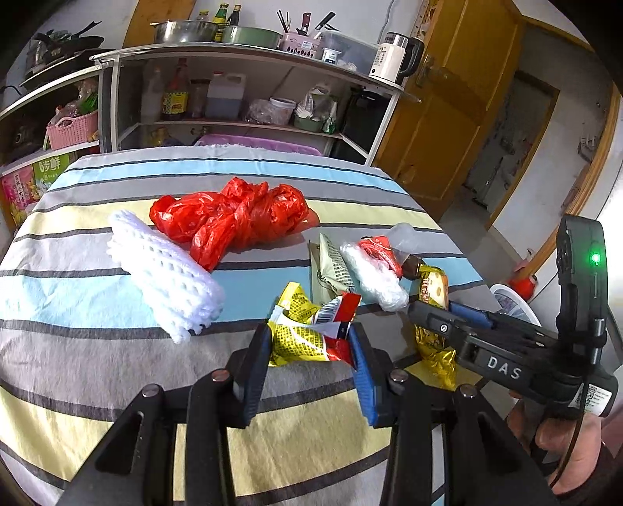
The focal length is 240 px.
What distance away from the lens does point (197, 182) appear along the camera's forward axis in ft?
0.792

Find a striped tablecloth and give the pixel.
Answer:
(78, 280)

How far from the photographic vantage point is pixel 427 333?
0.530 feet

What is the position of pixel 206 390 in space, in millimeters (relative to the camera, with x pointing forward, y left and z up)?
(64, 32, -39)

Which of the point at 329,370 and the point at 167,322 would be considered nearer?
the point at 167,322

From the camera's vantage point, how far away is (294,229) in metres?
0.182

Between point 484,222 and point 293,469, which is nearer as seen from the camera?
point 293,469

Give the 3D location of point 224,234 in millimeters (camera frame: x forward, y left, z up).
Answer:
(155, 57, 22)

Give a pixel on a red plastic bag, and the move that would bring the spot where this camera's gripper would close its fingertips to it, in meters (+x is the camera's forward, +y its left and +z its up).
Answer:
(233, 217), offset (0.026, 0.051, 0.069)

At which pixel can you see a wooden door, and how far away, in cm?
[447, 109], 87.6 cm

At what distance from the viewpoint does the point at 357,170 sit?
390 mm

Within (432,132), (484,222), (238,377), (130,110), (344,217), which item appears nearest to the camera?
(238,377)

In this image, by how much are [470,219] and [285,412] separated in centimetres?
266.3

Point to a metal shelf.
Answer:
[259,54]

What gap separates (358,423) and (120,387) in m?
0.137

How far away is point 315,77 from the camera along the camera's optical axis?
915mm

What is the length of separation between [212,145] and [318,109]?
32.93 inches

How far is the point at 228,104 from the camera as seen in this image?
31.46 inches

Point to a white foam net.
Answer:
(168, 272)

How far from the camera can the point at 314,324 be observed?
116 mm

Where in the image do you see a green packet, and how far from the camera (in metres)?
(331, 265), 0.184 metres

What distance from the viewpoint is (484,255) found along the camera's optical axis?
5.153ft

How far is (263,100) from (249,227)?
1.001 meters
